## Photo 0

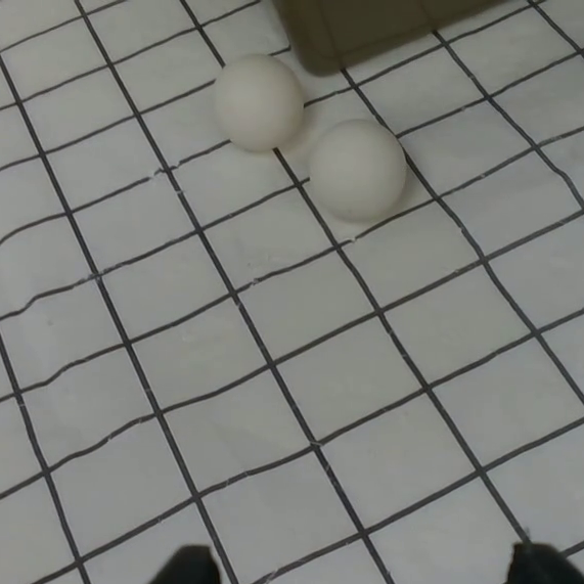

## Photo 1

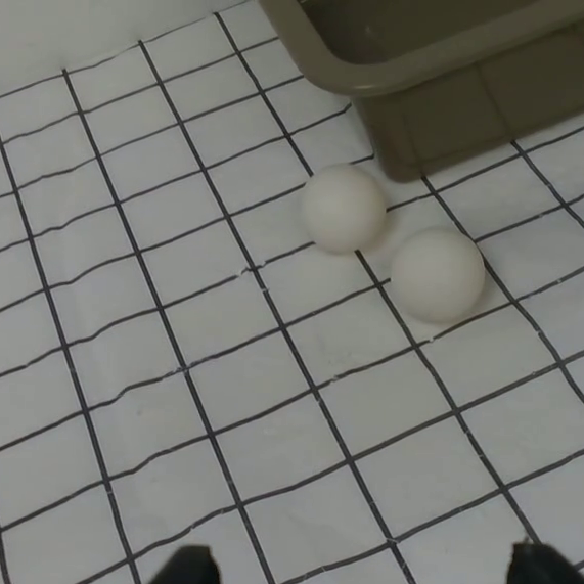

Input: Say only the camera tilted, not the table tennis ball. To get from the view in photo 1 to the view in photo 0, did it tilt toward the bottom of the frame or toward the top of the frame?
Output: toward the bottom of the frame
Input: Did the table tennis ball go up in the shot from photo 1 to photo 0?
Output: yes
